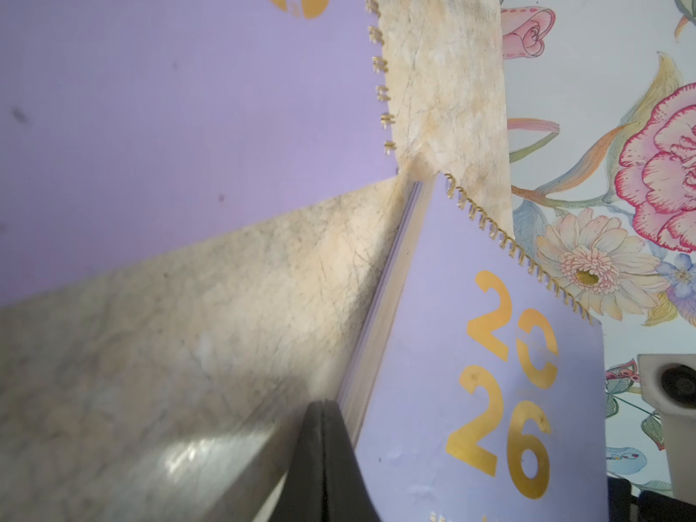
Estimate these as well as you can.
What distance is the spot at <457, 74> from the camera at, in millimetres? 196 mm
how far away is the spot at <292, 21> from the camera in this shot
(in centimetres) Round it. 7 cm
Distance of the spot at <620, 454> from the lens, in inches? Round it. 19 in
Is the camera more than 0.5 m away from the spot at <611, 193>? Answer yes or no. no
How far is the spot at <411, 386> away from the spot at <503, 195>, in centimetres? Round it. 25 cm
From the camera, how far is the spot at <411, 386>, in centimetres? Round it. 11 cm
